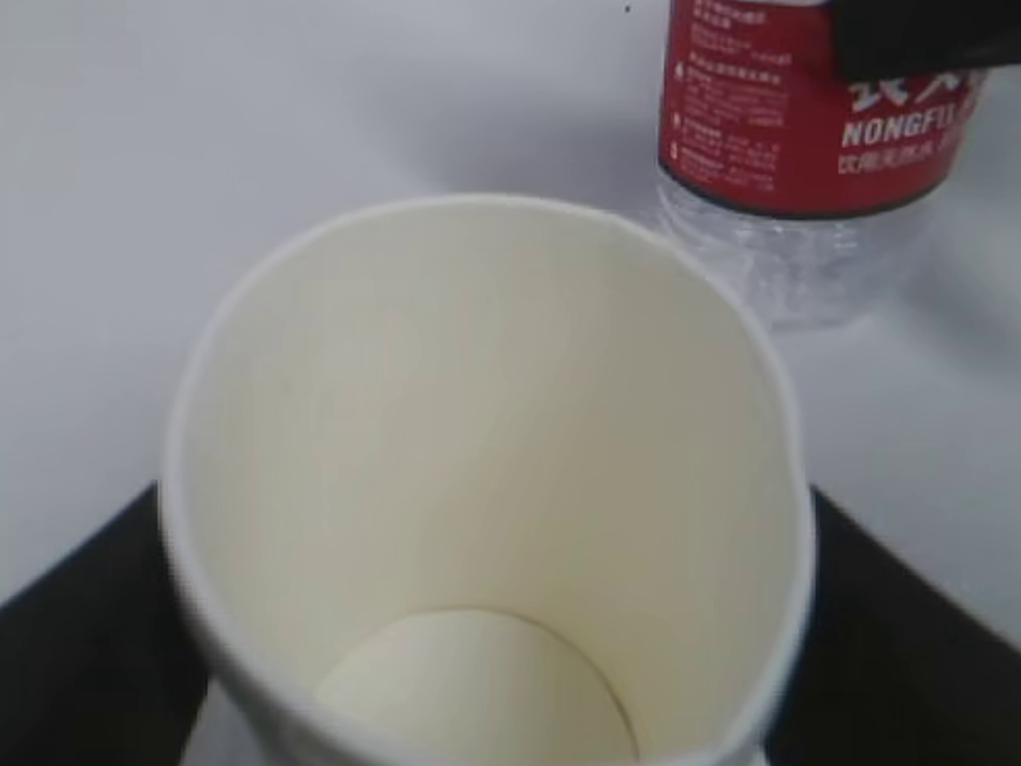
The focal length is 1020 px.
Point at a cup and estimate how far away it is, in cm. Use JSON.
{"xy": [484, 499], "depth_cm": 14.8}
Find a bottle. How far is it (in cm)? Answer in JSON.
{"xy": [797, 177], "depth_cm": 20.0}
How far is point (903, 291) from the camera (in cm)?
25.4
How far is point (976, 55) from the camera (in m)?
0.173
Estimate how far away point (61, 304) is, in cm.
24.3
